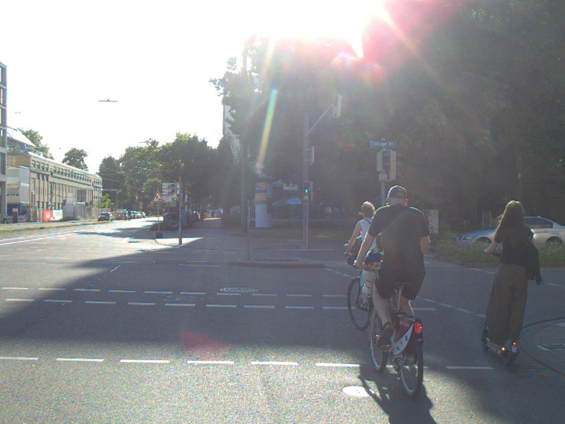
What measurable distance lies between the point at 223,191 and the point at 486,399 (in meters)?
62.6

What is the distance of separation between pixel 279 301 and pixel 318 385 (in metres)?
6.90

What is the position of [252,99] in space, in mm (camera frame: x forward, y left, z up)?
(45360, 1804, 6326)

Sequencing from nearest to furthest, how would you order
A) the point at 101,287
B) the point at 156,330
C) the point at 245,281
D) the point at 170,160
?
the point at 156,330 → the point at 101,287 → the point at 245,281 → the point at 170,160

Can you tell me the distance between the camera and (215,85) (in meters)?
49.2

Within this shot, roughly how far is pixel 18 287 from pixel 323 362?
8683mm

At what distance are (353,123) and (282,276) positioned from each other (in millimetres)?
24086

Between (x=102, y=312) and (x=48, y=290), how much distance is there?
328 centimetres

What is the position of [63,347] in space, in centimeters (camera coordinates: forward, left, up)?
(864, 250, -147)

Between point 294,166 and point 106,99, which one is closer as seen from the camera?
point 294,166

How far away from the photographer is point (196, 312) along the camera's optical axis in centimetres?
1206

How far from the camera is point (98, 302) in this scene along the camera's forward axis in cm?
1291

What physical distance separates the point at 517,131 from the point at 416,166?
18.9ft

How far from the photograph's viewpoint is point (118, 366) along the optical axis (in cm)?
785

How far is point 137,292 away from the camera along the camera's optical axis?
14.6 meters

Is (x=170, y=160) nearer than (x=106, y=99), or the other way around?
(x=106, y=99)

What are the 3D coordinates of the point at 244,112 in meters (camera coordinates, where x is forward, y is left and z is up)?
(44.46, 2.20, 5.51)

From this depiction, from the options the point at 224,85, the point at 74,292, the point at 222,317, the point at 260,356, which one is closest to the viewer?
the point at 260,356

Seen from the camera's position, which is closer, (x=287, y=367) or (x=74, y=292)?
(x=287, y=367)

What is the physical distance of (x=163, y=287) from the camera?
15691mm

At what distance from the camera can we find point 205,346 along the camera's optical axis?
29.8 ft

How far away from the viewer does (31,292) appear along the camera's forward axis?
551 inches

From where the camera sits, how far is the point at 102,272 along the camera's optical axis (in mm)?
18281
